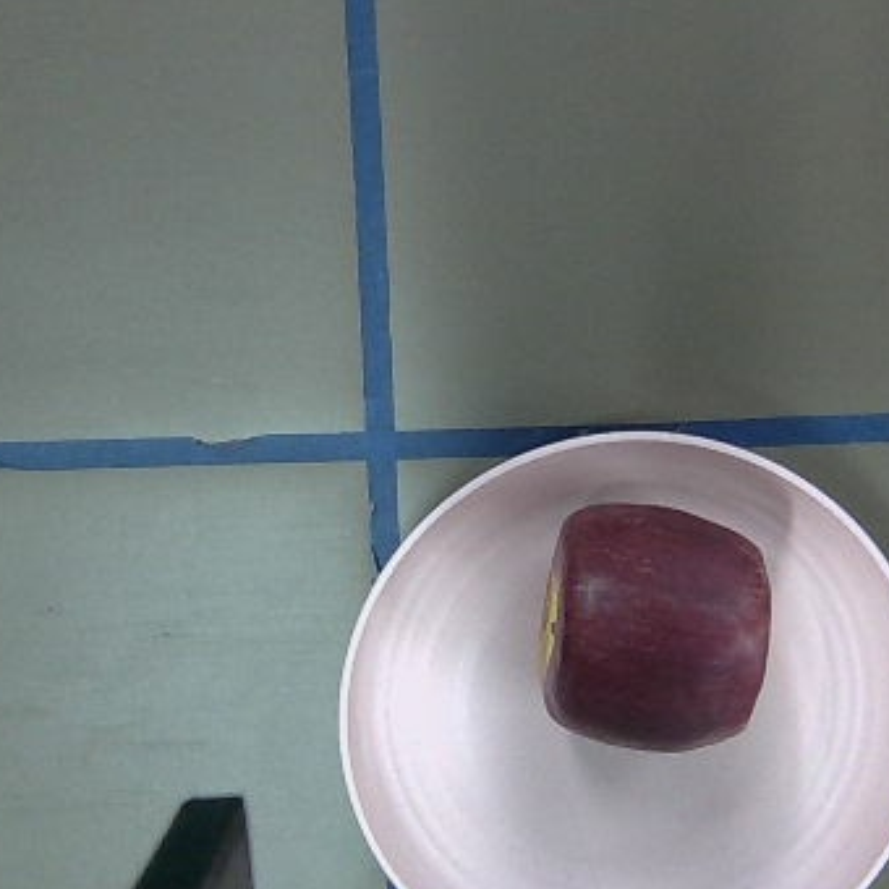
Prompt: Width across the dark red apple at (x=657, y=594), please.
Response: 6.6 centimetres

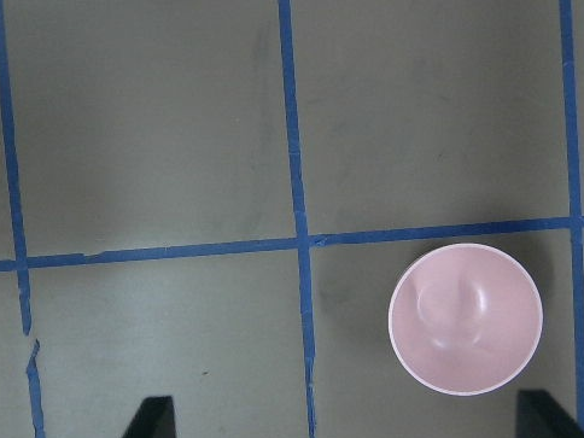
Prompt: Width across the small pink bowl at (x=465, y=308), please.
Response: 11.7 centimetres

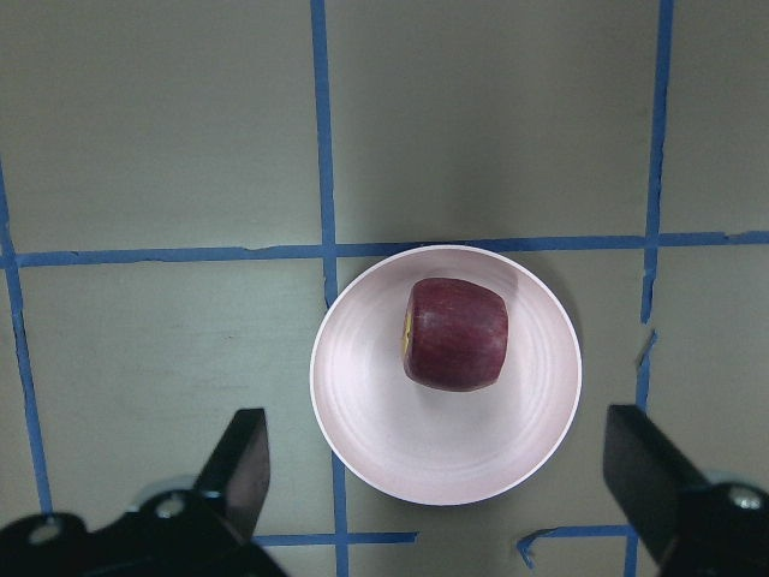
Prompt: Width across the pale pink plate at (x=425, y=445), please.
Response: 19.7 centimetres

